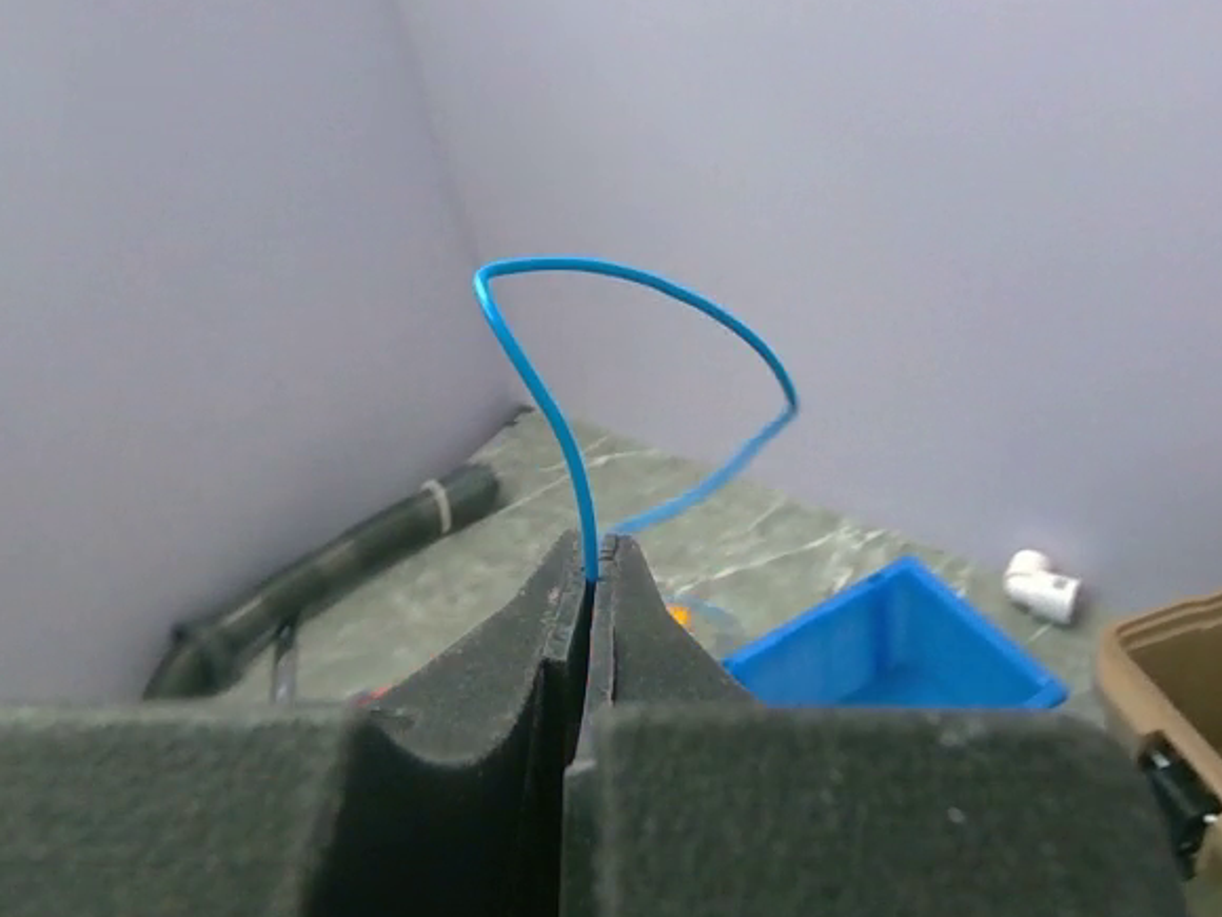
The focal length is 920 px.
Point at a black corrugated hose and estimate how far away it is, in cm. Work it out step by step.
Pixel: (222, 639)
Endpoints: (146, 687), (498, 488)
Span in the image = sqrt((498 - 146)**2 + (687 - 488)**2) = 404 px
Actual span ~ 37.2 cm
Distance = focal length * actual span / span in the image = 920 * 37.2 / 404 = 84.7 cm
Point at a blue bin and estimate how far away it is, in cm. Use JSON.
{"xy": [892, 648], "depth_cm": 72.6}
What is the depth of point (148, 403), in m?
0.778
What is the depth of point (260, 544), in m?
0.909
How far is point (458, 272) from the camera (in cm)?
102.5
